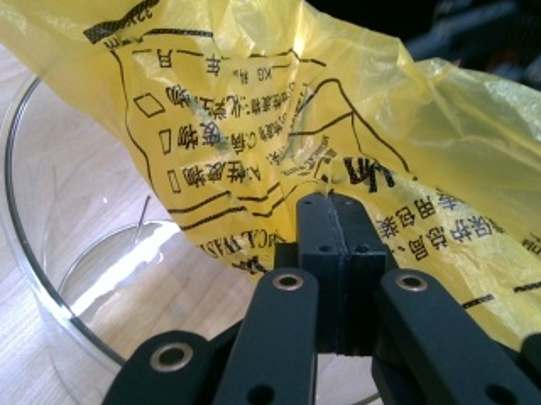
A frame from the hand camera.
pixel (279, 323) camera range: 61 millimeters
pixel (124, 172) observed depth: 296 millimeters
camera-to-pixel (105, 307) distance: 235 millimeters
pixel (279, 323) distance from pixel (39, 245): 231 millimeters
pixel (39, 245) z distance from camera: 240 millimeters
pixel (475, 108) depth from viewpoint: 108 millimeters
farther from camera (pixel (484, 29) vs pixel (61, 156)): pixel (61, 156)
